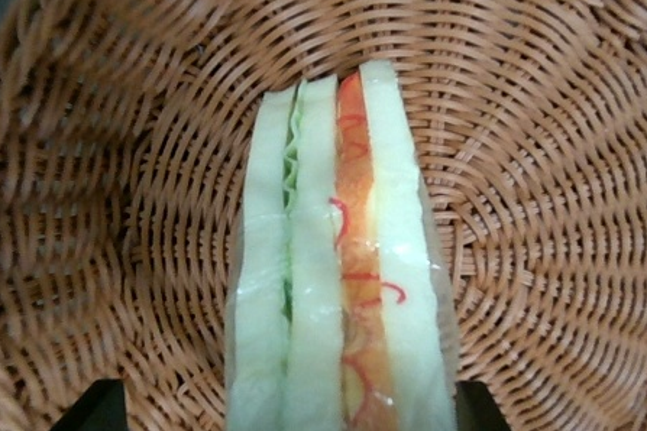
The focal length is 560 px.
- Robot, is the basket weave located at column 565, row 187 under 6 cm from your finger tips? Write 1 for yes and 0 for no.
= 0
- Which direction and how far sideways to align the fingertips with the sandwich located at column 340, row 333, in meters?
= 0.013 to the right
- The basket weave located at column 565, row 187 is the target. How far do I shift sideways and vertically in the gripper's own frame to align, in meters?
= 0.095 to the right, then 0.053 up
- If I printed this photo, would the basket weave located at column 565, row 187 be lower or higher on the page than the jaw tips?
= higher
